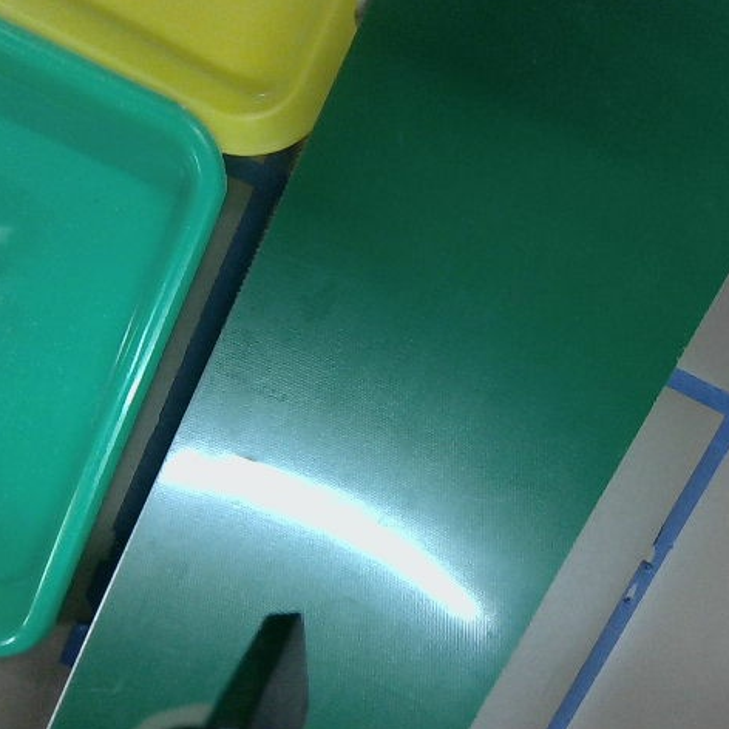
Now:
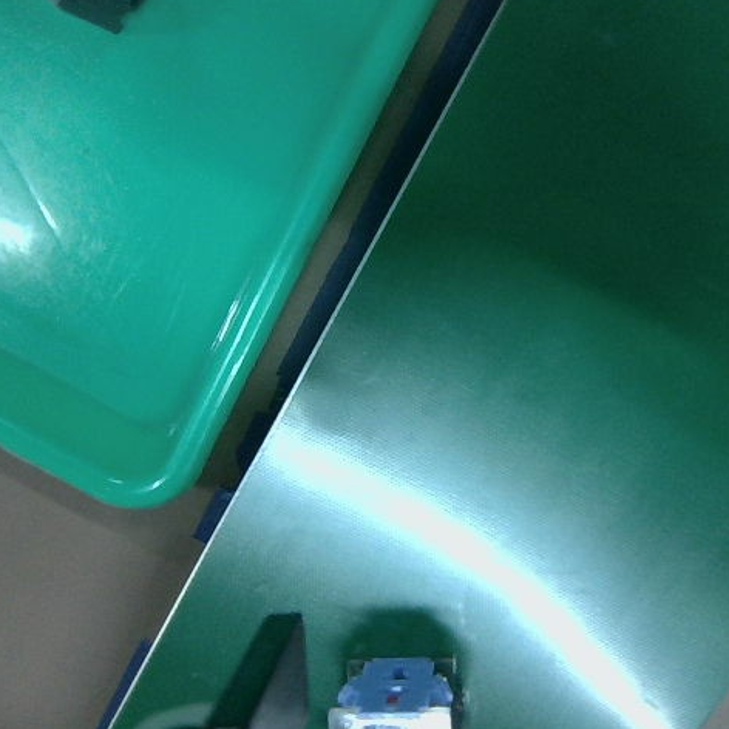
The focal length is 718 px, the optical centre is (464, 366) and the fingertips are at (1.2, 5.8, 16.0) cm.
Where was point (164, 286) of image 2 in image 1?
[4, 478]
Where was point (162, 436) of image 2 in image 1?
[23, 587]
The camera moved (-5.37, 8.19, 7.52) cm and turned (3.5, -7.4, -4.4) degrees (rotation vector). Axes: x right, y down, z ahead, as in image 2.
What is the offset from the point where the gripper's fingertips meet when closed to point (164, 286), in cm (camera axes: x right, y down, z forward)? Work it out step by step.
Same point in image 1: (4, 478)
Lens distortion: small
With the camera's turn undone = (4, 478) rotated by (-3.5, 7.4, 4.4) degrees = (114, 484)
Shift in y = 484 - 286 = 198 px
Pixels from centre = 484 - 366 = 118 px
Depth = (focal length · move down - pixels from centre · move ahead) / shift = (718 · 8.19 - 118 · 7.52) / 198 = (5880.42 - 887.36) / 198 = 4993.06 / 198 = 25.2 cm
Right of the camera = (x - centre x) · depth / focal length = (164 - 464) · 25.2 / 718 = -10.5 cm
Down from the camera = (y - centre y) · depth / focal length = (286 - 366) · 25.2 / 718 = -2.8 cm
Offset = (right, down, depth) - fingertips = (-10.5, -2.8, 25.2) - (1.2, 5.8, 16.0) = (-11.7, -8.6, 9.2) cm
If I closed now, would that point be between the fingertips? no
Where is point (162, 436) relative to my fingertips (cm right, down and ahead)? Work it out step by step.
Same point in image 1: (23, 587)
Lens distortion: small
With the camera's turn undone = (23, 587) rotated by (-3.5, 7.4, 4.4) degrees = (119, 589)
Shift in y = 589 - 436 = 153 px
Pixels from centre = 589 - 366 = 223 px
Depth = (focal length · move down - pixels from centre · move ahead) / shift = (718 · 8.19 - 223 · 7.52) / 153 = (5880.42 - 1676.96) / 153 = 4203.46 / 153 = 27.5 cm
Right of the camera = (x - centre x) · depth / focal length = (162 - 464) · 27.5 / 718 = -11.6 cm
Down from the camera = (y - centre y) · depth / focal length = (436 - 366) · 27.5 / 718 = 2.7 cm
Offset = (right, down, depth) - fingertips = (-11.6, 2.7, 27.5) - (1.2, 5.8, 16.0) = (-12.8, -3.1, 11.5) cm
If I closed now, would that point be between the fingertips? no
